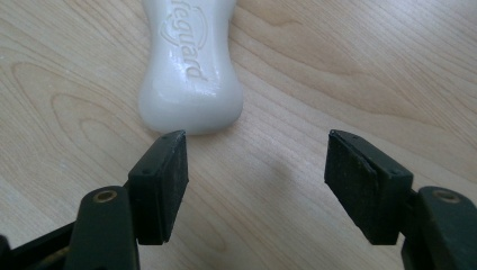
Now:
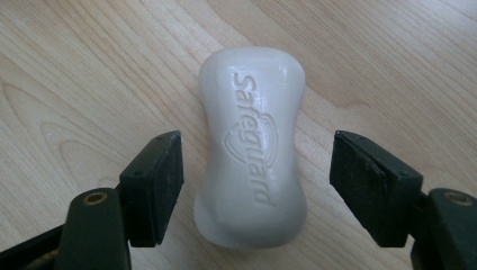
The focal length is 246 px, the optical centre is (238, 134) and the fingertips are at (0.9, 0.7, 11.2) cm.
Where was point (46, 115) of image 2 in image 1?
out of view
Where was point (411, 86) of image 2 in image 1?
[337, 7]
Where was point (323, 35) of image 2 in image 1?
out of view
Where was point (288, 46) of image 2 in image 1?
out of view
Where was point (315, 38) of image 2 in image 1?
out of view
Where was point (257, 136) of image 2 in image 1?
[188, 24]
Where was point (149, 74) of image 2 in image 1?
[99, 4]
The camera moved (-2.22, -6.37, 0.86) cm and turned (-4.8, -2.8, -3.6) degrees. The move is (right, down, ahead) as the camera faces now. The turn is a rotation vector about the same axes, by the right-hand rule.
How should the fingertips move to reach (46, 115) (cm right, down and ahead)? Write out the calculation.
Same point in image 1: out of view, so can't triangulate
Depth by eye: about 13.2 cm
Right of the camera = (x - centre x) * depth / focal length = (46 - 238) * 13.2 / 246 = -10.3 cm
Down from the camera = (y - centre y) * depth / focal length = (115 - 134) * 13.2 / 246 = -1.0 cm
Offset = (right, down, depth) - fingertips = (-10.3, -1.0, 13.2) - (0.9, 0.7, 11.2) = (-11.2, -1.7, 2.0) cm
Between the fingers? no
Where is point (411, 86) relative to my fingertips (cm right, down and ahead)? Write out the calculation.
Same point in image 1: (337, 7)
Lens distortion: small
Without the rotation = (337, 7) rotated by (4.8, 2.8, 3.6) degrees = (366, -16)
Parallax in y = -16 - 86 = -102 px
Pixels from centre = -16 - 134 = -150 px
Depth = (focal length * move down - pixels from centre * move ahead) / parallax = (246 * (-6.37) - (-150) * 0.86) / (-102) = (-1567.02 - (-129)) / (-102) = -1438.02 / (-102) = 14.1 cm
Right of the camera: about 10.1 cm
Down from the camera: about -2.8 cm
Offset = (right, down, depth) - fingertips = (10.1, -2.8, 14.1) - (0.9, 0.7, 11.2) = (9.2, -3.5, 2.9) cm
Between the fingers? no
